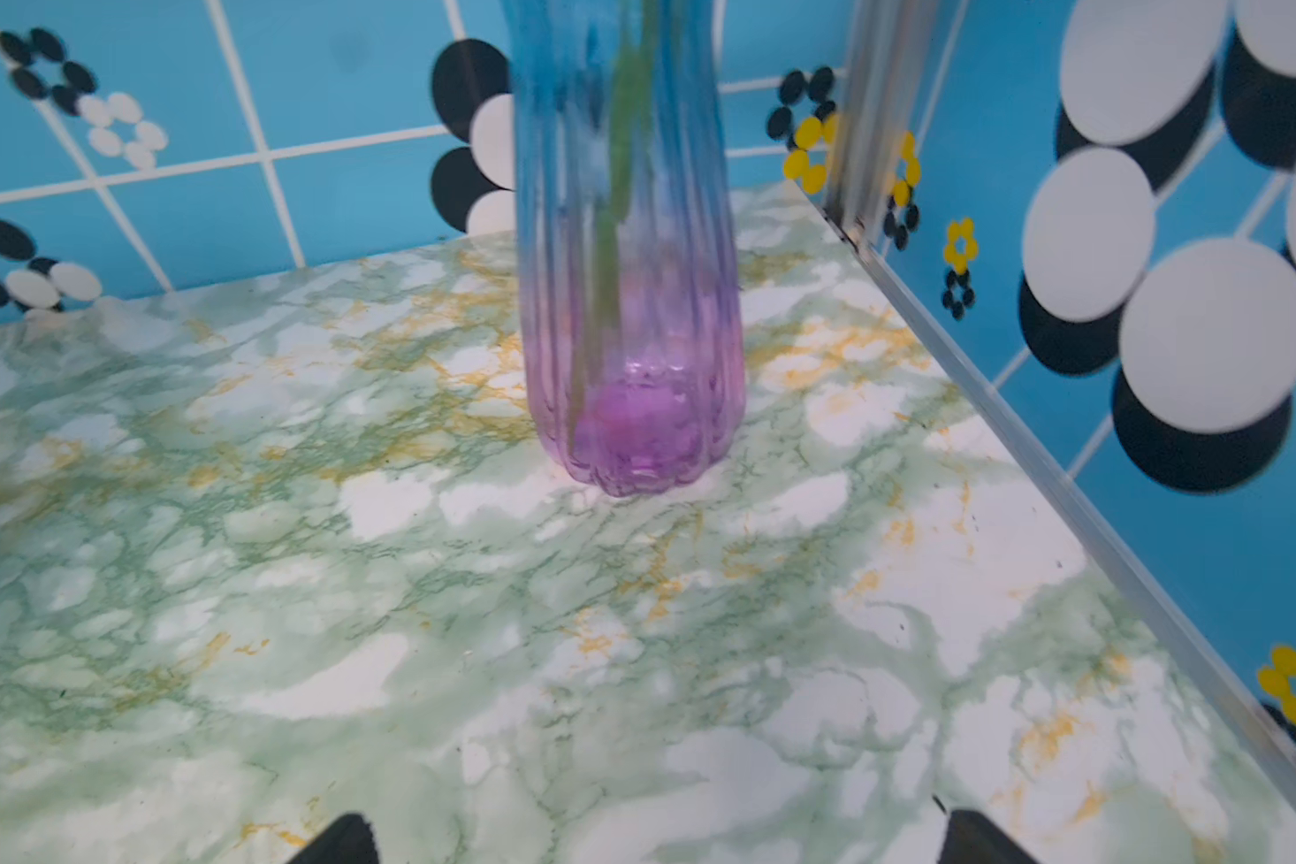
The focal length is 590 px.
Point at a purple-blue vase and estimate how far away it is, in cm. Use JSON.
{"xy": [630, 290], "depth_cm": 23.1}
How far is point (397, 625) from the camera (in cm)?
25.4
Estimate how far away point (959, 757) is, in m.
0.218
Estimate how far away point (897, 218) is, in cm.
45.2
